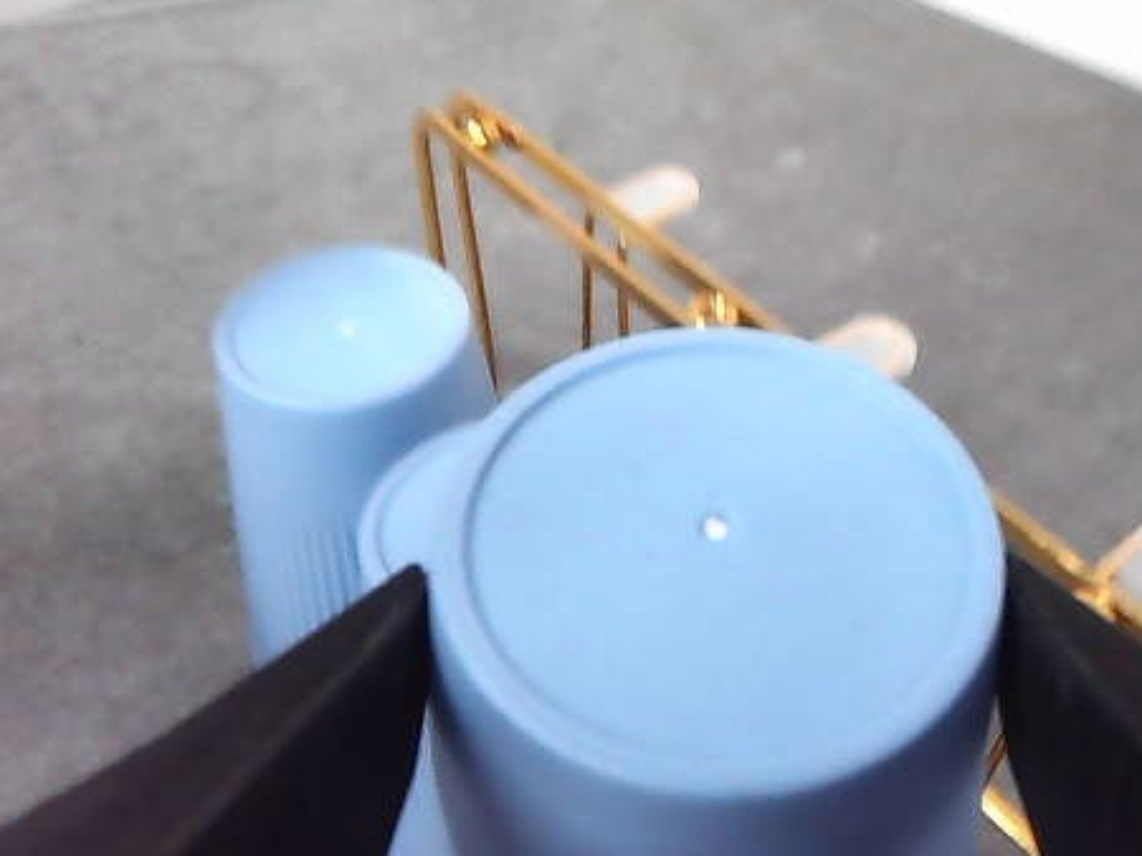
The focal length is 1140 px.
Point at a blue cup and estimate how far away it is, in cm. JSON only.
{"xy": [712, 550], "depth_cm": 10.7}
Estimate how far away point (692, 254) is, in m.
0.537
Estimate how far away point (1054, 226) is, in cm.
55.2
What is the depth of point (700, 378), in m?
0.122
